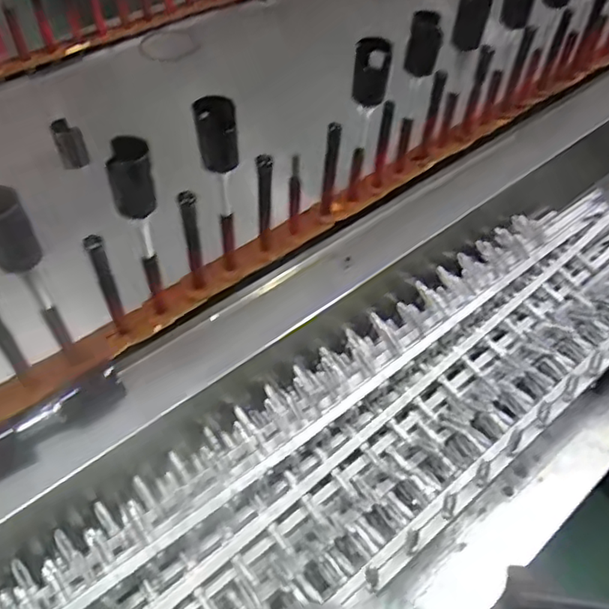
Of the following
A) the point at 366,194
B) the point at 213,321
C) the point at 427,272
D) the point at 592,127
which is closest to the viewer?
the point at 213,321

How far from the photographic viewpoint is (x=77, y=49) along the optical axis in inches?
41.56

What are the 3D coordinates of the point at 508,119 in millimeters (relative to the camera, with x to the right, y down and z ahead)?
(342, -310, 971)

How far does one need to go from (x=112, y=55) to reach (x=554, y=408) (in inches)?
37.30

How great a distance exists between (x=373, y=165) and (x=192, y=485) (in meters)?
0.48

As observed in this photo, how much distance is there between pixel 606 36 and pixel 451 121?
1.251ft

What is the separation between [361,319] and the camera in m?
0.84

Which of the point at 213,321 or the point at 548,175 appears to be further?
the point at 548,175

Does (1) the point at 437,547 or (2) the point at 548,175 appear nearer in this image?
(1) the point at 437,547

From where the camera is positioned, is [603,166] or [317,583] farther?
[603,166]

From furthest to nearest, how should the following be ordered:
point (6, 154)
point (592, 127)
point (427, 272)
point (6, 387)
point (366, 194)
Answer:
point (592, 127) > point (6, 154) > point (427, 272) > point (366, 194) > point (6, 387)

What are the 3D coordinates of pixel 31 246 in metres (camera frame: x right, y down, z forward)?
(-0.234, -0.050, 0.496)

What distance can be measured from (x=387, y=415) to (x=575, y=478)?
1.090 feet

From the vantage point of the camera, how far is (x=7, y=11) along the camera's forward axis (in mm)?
960

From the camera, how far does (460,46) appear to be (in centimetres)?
78.0

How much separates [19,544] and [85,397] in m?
0.17

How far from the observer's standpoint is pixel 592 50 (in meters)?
1.00

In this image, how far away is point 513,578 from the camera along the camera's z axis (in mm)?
401

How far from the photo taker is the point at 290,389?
0.76 m

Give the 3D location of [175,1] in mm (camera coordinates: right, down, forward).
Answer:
(-255, -596, 1140)

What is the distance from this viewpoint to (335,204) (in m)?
0.79

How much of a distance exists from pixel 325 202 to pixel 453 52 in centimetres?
26.8

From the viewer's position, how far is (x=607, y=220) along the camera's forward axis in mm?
904
